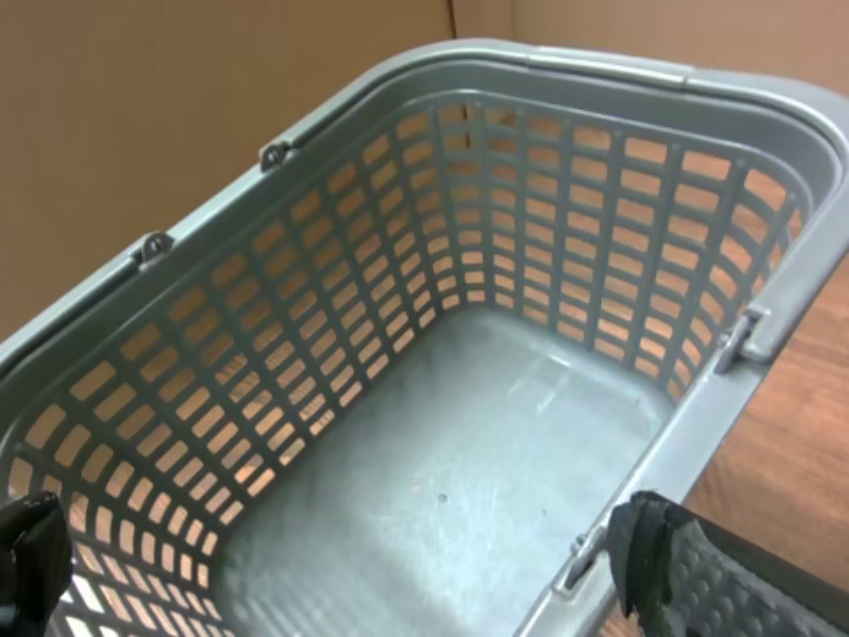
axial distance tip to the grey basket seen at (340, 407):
35.0 cm
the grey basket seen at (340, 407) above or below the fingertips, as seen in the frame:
Above
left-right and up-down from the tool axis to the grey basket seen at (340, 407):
Left 0.7 cm, down 22.1 cm
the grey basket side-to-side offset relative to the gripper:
Left 0.7 cm
